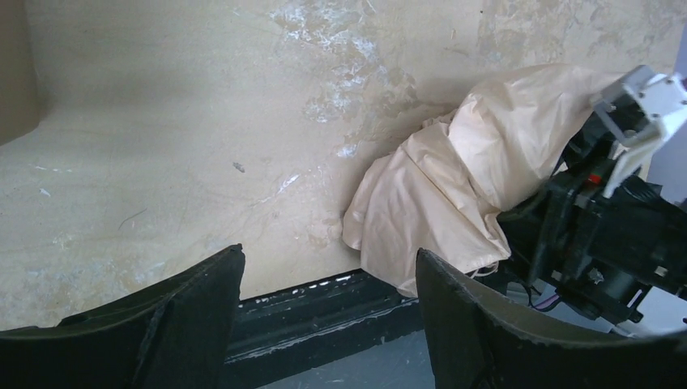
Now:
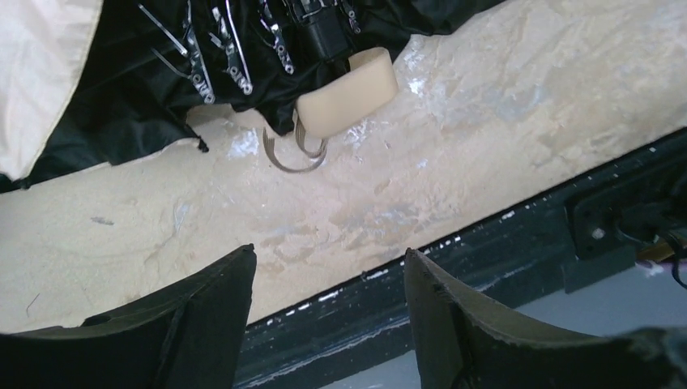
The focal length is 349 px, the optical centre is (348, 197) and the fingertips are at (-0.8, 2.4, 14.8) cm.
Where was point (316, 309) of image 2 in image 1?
[330, 288]
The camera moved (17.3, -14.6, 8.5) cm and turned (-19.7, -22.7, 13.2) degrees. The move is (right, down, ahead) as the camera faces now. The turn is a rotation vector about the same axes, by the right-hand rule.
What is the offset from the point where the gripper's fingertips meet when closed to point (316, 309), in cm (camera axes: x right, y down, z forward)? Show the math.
In image 1: (330, 288)
Lens distortion: small
Corrected for the turn = (330, 288) rotated by (19.7, 22.7, -13.2) degrees = (480, 152)
Parallax in x = 480 - 316 = 164 px
Pixels from centre = 480 - 348 = 132 px
Depth = (focal length * move right - pixels from centre * move ahead) / parallax = (349 * 17.3 - 132 * 8.5) / 164 = (6037.7 - 1122) / 164 = 4915.7 / 164 = 30.0 cm
Right of the camera = (x - centre x) * depth / focal length = (316 - 348) * 30.0 / 349 = -2.8 cm
Down from the camera = (y - centre y) * depth / focal length = (309 - 197) * 30.0 / 349 = 9.6 cm
Offset = (right, down, depth) - fingertips = (-2.8, 9.6, 30.0) - (-0.8, 2.4, 14.8) = (-2.0, 7.2, 15.2) cm
Would closing now pinch that exact spot? no
